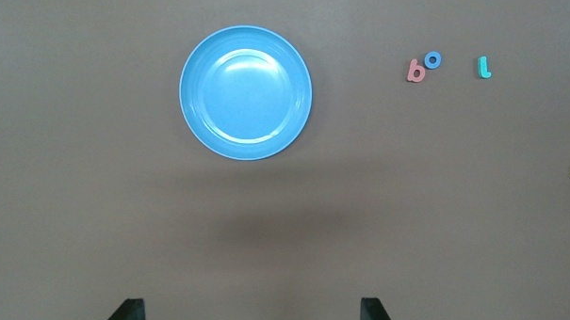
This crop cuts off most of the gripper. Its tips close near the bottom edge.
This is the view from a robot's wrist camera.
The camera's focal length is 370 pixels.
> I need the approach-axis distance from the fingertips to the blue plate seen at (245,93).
410 mm forward.
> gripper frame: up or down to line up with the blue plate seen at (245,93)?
Up.
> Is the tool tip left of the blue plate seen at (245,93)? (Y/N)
N.
